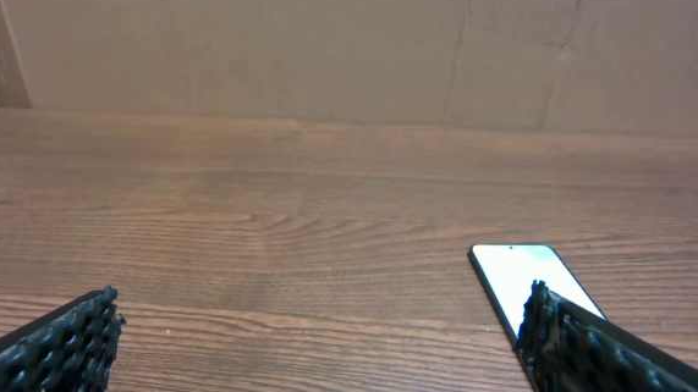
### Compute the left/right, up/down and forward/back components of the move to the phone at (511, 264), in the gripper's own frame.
17.4 centimeters right / 14.6 centimeters down / 19.8 centimeters forward

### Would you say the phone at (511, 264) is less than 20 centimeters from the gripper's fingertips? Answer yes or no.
no

